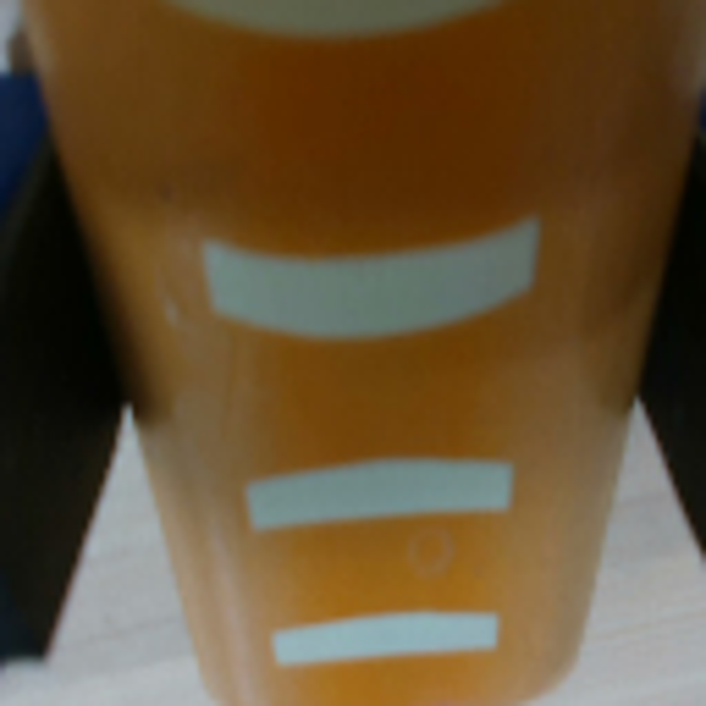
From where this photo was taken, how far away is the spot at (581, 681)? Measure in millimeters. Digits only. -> 114
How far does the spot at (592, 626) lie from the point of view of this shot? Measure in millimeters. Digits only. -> 107
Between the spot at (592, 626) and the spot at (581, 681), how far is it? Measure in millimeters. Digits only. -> 12
